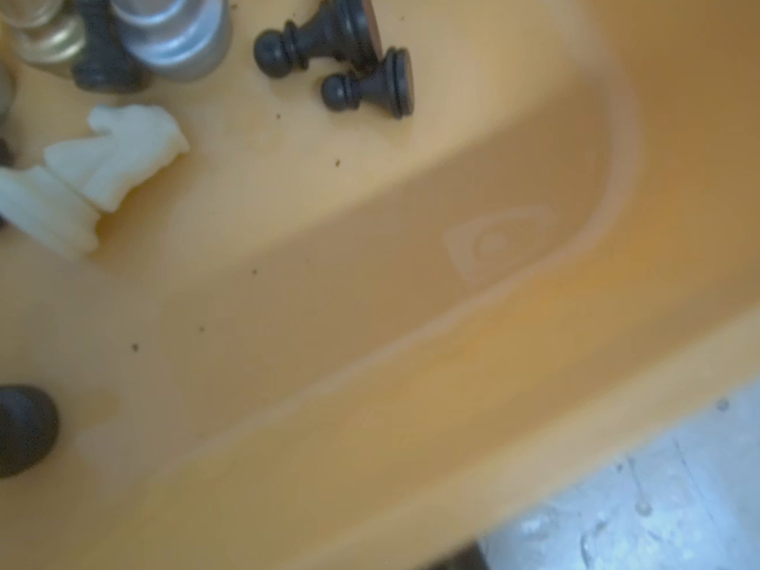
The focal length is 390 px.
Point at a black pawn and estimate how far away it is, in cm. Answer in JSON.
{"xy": [340, 34], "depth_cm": 9.3}
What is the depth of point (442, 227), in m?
0.098
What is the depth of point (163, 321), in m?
0.096
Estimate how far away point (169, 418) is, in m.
0.093
